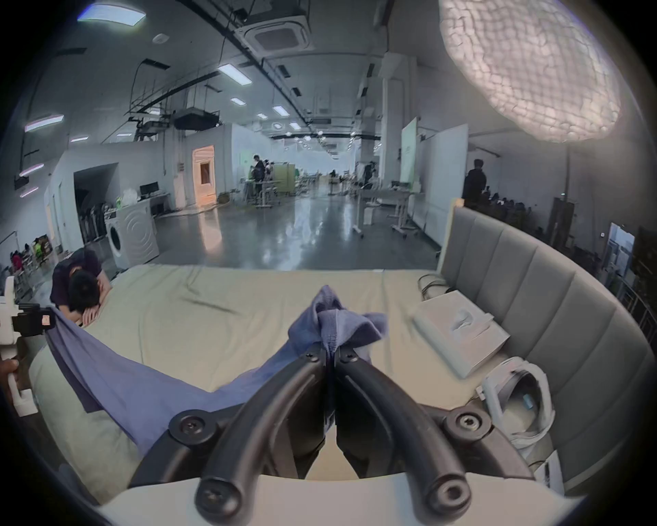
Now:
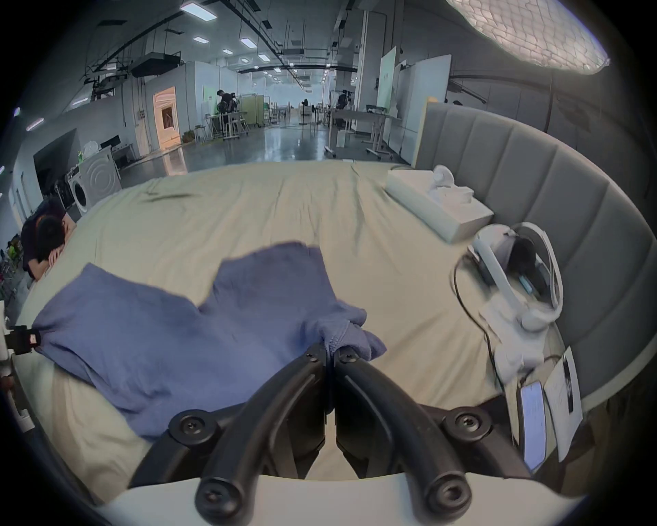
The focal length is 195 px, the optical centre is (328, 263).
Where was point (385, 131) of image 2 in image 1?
[409, 205]
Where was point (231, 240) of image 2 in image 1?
hidden
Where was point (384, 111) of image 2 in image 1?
[408, 188]
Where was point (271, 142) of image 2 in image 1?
[301, 214]
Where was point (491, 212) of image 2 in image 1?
[507, 335]
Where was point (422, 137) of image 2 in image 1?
[448, 243]
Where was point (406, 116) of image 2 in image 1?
[429, 191]
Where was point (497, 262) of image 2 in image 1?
[497, 403]
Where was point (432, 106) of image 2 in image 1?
[459, 211]
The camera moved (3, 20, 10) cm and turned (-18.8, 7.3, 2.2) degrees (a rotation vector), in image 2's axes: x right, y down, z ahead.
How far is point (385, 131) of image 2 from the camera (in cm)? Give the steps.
In image 1: (409, 205)
Lens distortion: too large to triangulate
Depth ≈ 353.1 cm
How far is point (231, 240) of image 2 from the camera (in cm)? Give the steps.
In image 1: hidden, so can't triangulate
Depth ≈ 35.7 cm
